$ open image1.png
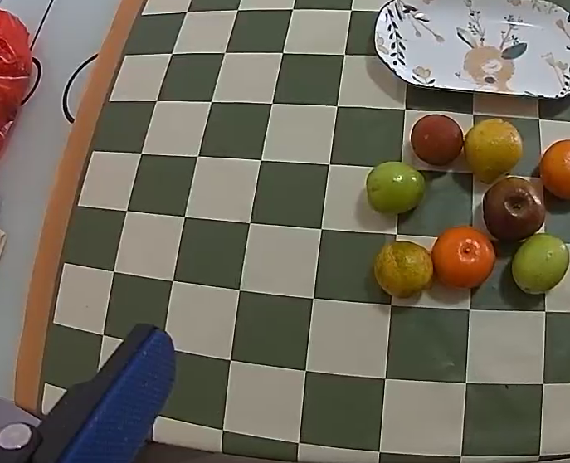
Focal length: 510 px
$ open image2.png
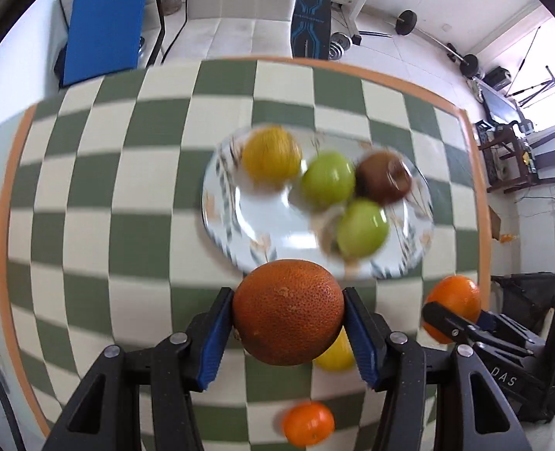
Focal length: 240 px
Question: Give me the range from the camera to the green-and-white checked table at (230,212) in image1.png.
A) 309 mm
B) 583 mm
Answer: B

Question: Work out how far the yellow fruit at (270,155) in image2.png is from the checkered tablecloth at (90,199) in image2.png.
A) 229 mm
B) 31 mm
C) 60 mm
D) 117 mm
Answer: A

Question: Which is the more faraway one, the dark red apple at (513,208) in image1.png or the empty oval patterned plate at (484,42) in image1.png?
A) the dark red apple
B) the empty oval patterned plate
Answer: B

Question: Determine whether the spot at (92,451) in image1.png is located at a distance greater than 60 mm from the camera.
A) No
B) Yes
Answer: B

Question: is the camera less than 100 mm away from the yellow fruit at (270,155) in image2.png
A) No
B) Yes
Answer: A

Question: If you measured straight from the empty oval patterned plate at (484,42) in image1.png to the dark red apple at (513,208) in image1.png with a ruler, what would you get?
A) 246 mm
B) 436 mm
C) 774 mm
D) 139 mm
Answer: A

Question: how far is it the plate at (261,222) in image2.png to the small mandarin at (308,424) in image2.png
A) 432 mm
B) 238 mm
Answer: B

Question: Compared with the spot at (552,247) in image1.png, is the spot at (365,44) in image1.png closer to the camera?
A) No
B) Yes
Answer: A

